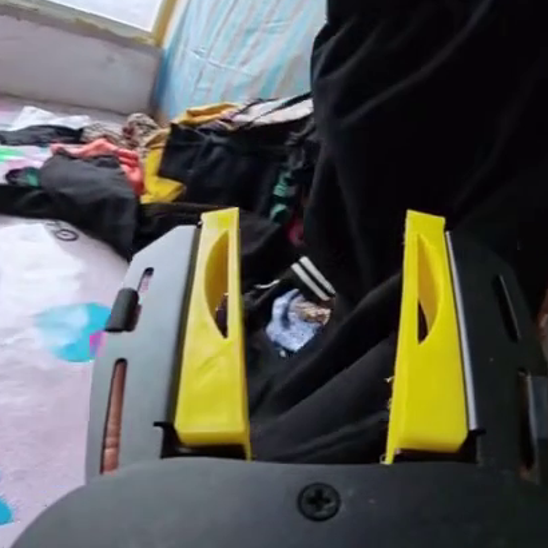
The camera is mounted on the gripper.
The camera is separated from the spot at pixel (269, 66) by 1534 millimeters.
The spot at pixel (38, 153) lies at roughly 1174 millimeters from the camera.
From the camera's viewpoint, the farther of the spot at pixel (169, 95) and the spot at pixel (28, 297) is the spot at pixel (169, 95).
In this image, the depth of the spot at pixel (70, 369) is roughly 510 millimeters.
